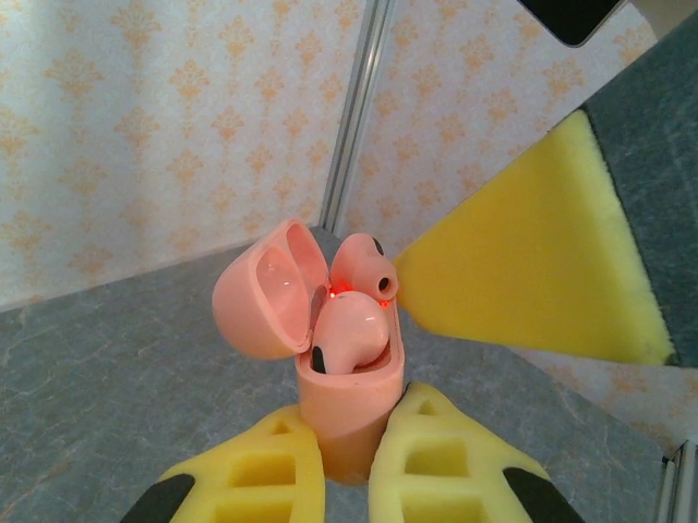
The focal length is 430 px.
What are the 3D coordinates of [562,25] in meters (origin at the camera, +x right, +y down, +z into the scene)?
(0.069, -0.075, 0.134)

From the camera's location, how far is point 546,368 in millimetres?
731

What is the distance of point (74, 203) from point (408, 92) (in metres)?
0.563

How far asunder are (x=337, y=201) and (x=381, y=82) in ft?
0.828

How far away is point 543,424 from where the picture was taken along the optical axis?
58.4 centimetres

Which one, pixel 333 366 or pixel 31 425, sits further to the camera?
pixel 31 425

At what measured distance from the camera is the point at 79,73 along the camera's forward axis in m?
0.485

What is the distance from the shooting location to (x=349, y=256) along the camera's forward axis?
0.102 m

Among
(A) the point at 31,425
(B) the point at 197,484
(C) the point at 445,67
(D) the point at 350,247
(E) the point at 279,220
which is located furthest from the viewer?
(E) the point at 279,220

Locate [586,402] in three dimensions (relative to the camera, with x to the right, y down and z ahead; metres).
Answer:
(0.367, 0.212, 0.643)

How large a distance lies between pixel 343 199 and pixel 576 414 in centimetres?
57.7

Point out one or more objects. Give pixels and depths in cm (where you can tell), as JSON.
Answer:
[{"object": "red light", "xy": [332, 290]}, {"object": "open coral-pink pill-shaped charging case", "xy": [263, 294], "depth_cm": 7.4}]

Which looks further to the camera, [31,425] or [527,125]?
[527,125]

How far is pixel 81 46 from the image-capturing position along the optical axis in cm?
47.4

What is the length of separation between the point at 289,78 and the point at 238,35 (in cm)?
12.1

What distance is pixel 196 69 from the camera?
584mm

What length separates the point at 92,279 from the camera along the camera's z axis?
0.616 metres

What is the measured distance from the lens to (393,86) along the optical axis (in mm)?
787
